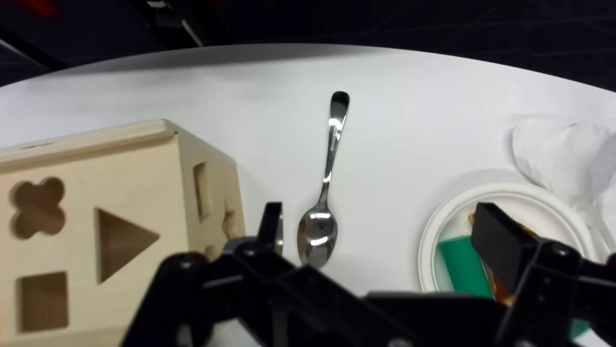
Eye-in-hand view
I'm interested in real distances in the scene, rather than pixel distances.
Query: how far apart the spot at pixel [465, 30] and the spot at pixel [160, 122]
Result: Approx. 117.7 cm.
Query: Estimate how far from the lens the white plate at [425, 260] is.
Result: Approx. 31.4 cm.
Query: What's the length of the vector from the metal spoon at [317, 233] to the white plate at [425, 260]?
Result: Approx. 10.0 cm.
Query: How long would a straight line from the spot at pixel [24, 126] to the spot at pixel [188, 200] be?
Result: Approx. 28.5 cm.
Query: Does the metal spoon at [317, 233] or the spot at pixel [188, 200] sit farther from the camera?
Result: The metal spoon at [317, 233].
Query: From the camera, how far is the spot at pixel [465, 30]?
Result: Approx. 114.6 cm.
Query: I need to know: is the spot at pixel [24, 126] over 77 cm from the camera?
Result: No.
Query: Need to know how much deeper the spot at pixel [552, 220] is than the spot at pixel [203, 251].
Result: Approx. 8.3 cm.
